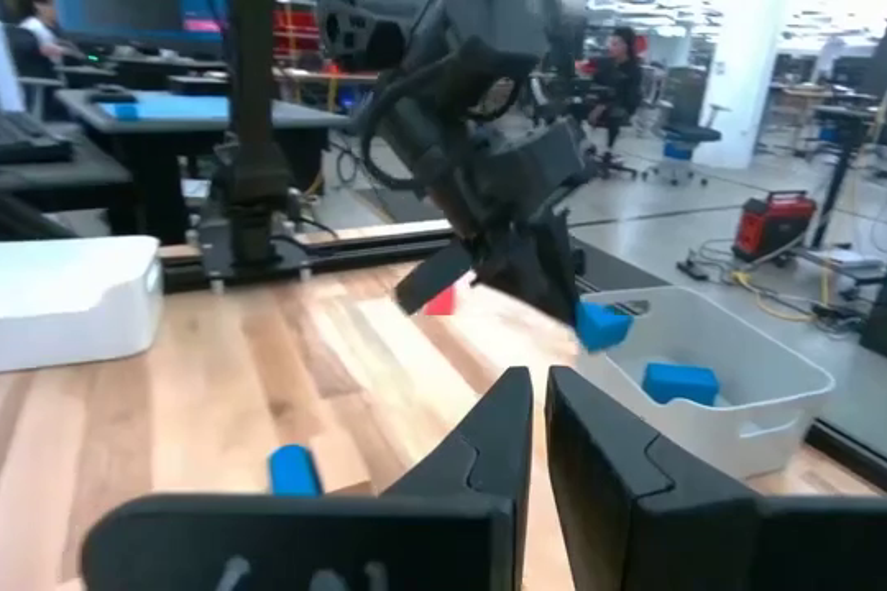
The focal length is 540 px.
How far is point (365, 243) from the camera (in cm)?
81.1
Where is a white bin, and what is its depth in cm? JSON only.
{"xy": [743, 434], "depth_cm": 38.4}
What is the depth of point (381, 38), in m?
0.342
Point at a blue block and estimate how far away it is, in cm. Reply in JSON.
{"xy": [294, 478], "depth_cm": 35.1}
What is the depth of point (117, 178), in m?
0.904
